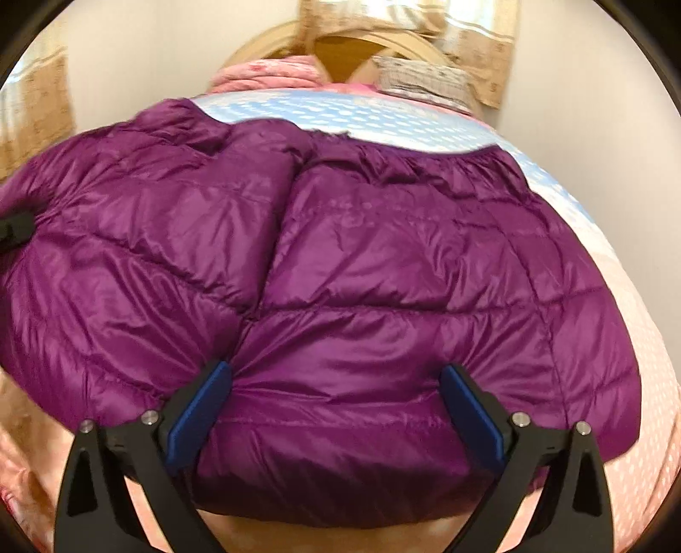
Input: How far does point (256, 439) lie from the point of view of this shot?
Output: I'd estimate 8.6 centimeters.
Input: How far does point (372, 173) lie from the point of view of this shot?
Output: I'd estimate 17.8 centimeters.
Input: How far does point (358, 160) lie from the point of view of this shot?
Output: I'd estimate 17.5 centimeters.
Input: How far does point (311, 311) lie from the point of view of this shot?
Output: I'd estimate 11.0 centimeters.
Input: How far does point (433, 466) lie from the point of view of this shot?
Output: I'd estimate 8.2 centimeters.
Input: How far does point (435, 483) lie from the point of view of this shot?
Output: I'd estimate 7.7 centimeters.
